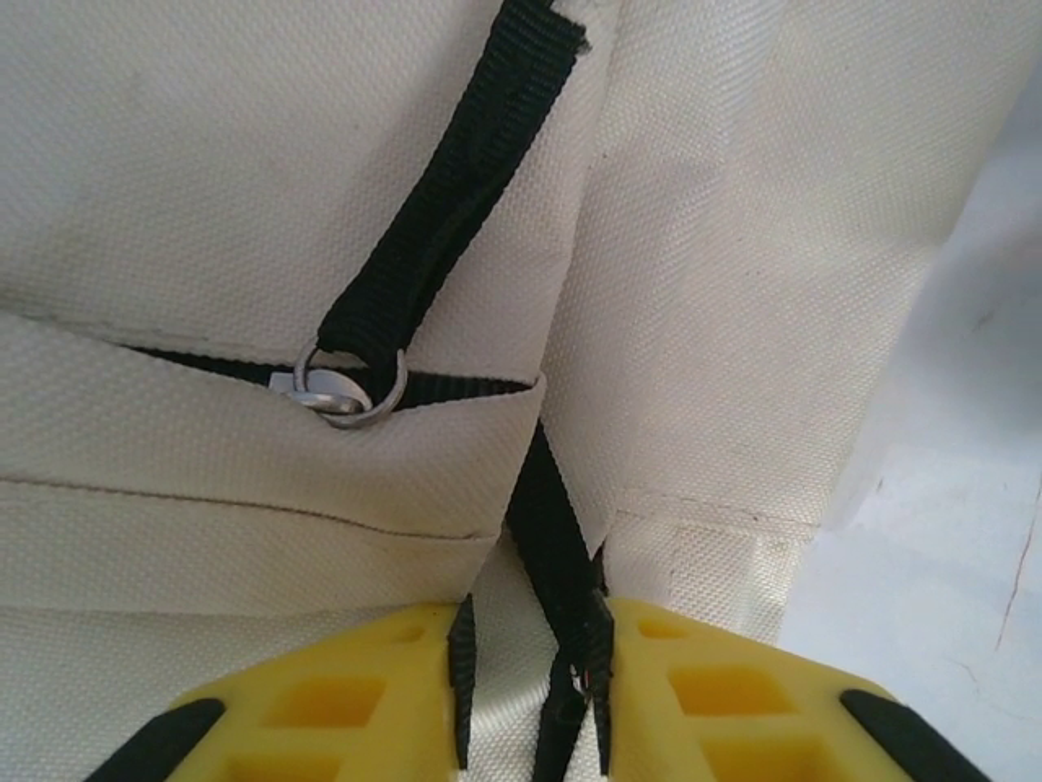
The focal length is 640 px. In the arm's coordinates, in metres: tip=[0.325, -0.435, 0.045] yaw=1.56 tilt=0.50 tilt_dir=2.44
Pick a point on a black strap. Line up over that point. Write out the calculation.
Black strap: pixel (554, 538)
Where the gripper would land: (529, 624)
Offset right in the image ~ 0.003 m
Offset up in the image ~ 0.013 m
Image right, in the arm's axes = (cos(yaw), sin(yaw)) = (cos(1.56), sin(1.56)) = (0.011, 1.000)
Image up, in the arm's axes = (-sin(yaw), cos(yaw)) = (-1.000, 0.011)
Move = offset right * image right + offset up * image up = 0.003 * (0.011, 1.000) + 0.013 * (-1.000, 0.011) = (-0.013, 0.003) m
New position = tip + move = (0.325, -0.435) + (-0.013, 0.003) = (0.312, -0.432) m
Distance to move = sqrt((-0.013)**2 + 0.003**2) = 0.013 m
Lined up already (within 0.02 m)? 0.013 < 0.02, so yes
